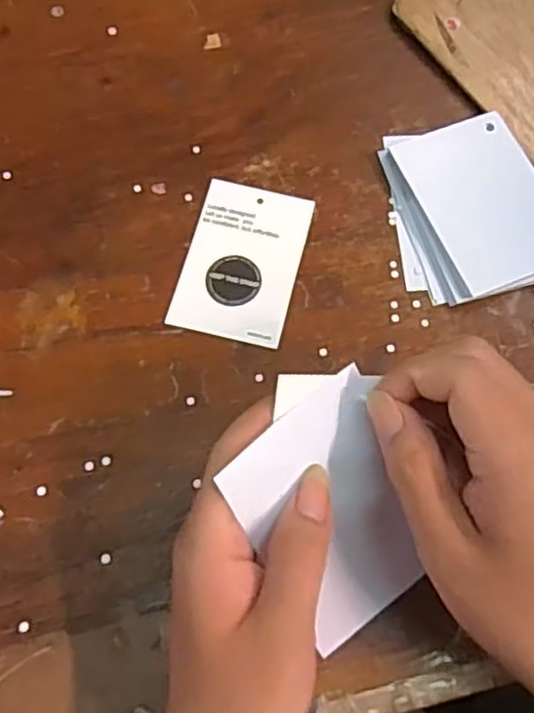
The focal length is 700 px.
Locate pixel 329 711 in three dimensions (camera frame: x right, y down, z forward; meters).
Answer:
(0.027, 0.148, 0.317)

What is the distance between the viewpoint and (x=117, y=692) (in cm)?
31.8

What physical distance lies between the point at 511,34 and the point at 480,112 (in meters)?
0.07

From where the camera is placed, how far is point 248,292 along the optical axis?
14.70 inches

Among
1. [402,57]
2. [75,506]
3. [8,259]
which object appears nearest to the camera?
[75,506]

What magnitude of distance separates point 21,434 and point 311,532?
0.16 m

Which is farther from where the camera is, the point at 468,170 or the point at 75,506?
the point at 468,170

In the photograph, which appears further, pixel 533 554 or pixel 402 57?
pixel 402 57

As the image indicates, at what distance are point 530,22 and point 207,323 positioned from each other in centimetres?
28.5

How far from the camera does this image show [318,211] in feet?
1.28

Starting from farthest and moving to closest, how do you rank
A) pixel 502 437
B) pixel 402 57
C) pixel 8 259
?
pixel 402 57
pixel 8 259
pixel 502 437

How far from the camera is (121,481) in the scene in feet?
1.14

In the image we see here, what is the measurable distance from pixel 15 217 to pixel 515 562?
0.31 meters

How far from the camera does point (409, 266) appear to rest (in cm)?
37.8

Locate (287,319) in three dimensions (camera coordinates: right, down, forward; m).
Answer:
(0.011, -0.020, 0.369)

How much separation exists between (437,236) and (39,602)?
0.26 metres

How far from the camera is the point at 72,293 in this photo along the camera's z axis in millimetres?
376

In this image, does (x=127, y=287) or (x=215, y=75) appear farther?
(x=215, y=75)

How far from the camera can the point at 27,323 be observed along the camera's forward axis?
0.37m

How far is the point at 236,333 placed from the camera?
36.6 cm

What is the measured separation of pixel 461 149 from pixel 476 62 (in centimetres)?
6.9

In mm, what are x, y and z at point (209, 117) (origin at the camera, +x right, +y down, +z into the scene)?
(-35, -144, 410)

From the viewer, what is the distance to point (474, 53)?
0.41 metres
